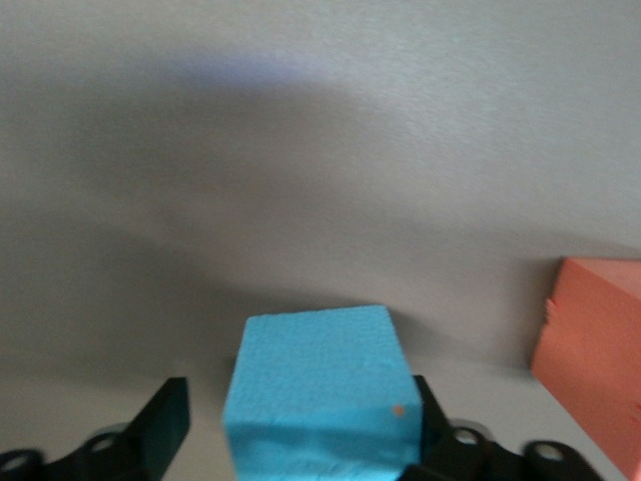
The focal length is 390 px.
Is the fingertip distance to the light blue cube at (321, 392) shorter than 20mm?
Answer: No.
